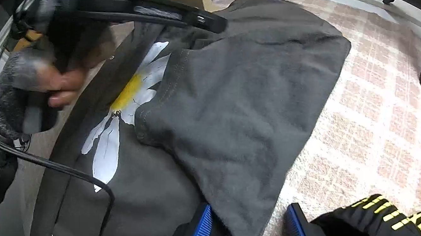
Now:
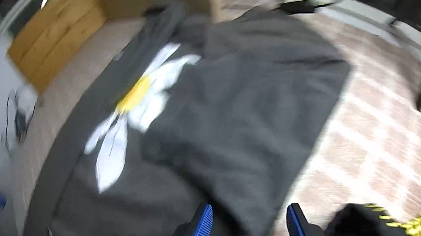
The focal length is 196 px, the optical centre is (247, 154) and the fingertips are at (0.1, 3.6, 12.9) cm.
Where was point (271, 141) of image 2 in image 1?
[264, 127]
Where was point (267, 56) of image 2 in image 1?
[259, 39]
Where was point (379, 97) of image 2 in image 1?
[381, 75]
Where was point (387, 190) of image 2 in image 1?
[397, 175]
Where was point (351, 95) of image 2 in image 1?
[350, 74]
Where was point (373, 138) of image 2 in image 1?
[378, 118]
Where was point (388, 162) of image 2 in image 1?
[396, 144]
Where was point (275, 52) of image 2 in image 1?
[266, 35]
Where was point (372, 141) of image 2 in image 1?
[377, 122]
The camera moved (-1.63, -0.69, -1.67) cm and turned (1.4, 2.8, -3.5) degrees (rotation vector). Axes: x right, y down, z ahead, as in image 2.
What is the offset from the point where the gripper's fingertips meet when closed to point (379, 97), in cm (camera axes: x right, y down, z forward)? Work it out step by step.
Same point in image 1: (381, 75)
Lens distortion: too large to triangulate
Estimated depth ≈ 22.6 cm
Right of the camera ≈ 19.0 cm
Down from the camera ≈ -8.3 cm
Offset = (right, down, depth) − fingertips = (19.0, -8.3, 22.6) − (0.1, 3.6, 12.9) = (18.9, -11.9, 9.7) cm
Would closing now pinch that exact spot? no
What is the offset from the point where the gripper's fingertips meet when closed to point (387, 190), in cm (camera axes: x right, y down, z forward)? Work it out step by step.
Same point in image 1: (397, 175)
Lens distortion: too large to triangulate
Estimated depth ≈ 17.8 cm
Right of the camera ≈ 15.9 cm
Down from the camera ≈ 4.0 cm
Offset = (right, down, depth) − fingertips = (15.9, 4.0, 17.8) − (0.1, 3.6, 12.9) = (15.8, 0.4, 4.9) cm
Would closing now pinch that exact spot? no
